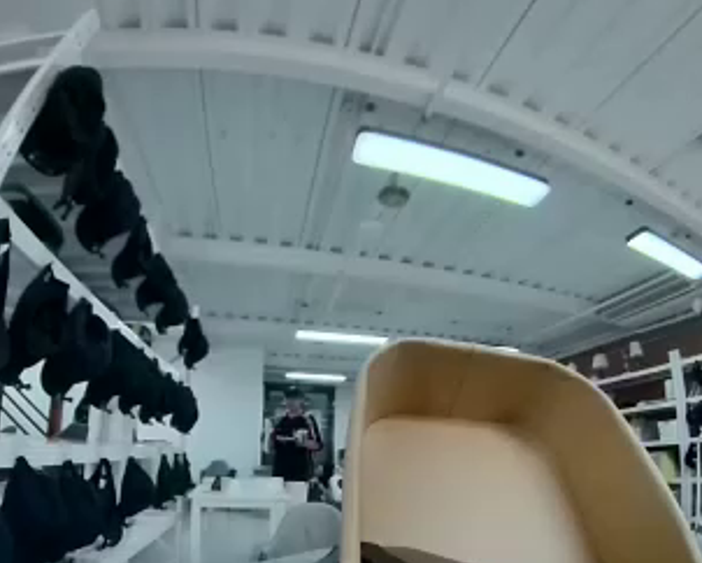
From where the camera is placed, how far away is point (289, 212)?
9.599 feet

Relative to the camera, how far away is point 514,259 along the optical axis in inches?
137.15

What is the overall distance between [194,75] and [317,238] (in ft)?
5.73

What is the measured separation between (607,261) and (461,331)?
2290mm

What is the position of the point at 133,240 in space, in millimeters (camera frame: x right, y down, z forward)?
(-710, -162, 1078)

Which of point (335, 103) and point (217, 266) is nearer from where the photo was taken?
point (335, 103)

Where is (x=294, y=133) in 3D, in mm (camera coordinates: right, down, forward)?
(-345, -930, 2204)

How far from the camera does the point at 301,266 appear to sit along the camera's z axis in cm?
333.1

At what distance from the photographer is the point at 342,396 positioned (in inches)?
221.63

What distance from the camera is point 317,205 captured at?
285.3 centimetres

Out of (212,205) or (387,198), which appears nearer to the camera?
(387,198)

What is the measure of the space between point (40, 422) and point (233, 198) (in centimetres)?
435.2

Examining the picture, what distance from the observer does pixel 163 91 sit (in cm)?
183.4

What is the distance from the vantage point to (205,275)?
147.88 inches

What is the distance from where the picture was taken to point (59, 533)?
451mm

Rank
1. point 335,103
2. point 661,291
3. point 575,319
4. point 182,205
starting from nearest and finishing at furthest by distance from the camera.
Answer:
1. point 335,103
2. point 182,205
3. point 661,291
4. point 575,319

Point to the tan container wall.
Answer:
(498,494)

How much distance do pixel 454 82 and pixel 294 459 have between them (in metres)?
2.84
